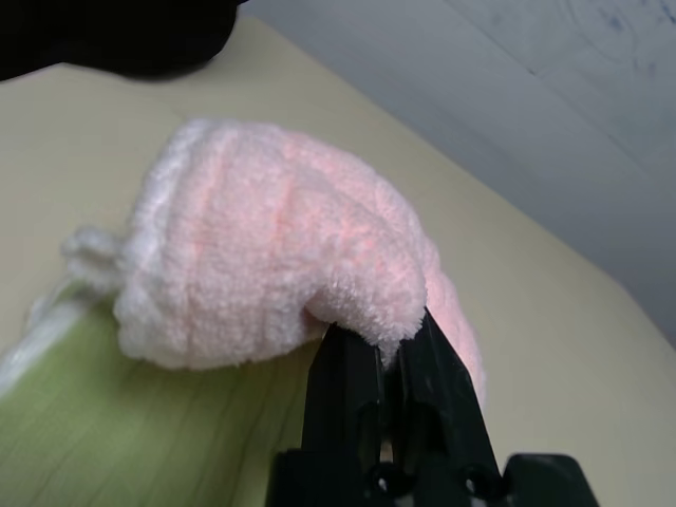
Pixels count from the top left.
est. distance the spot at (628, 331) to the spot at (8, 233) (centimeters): 104.9
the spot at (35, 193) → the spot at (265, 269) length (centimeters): 25.2
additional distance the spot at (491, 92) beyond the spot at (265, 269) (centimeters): 91.2
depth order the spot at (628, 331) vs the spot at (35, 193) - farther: spot at (628, 331)
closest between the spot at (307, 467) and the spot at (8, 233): spot at (307, 467)
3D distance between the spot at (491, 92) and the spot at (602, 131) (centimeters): 30.5
